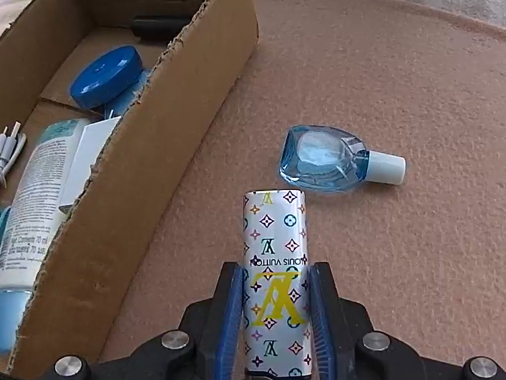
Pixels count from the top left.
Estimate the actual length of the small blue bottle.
2.2 inches
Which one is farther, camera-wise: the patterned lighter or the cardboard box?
The cardboard box
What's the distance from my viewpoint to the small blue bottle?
6.1 inches
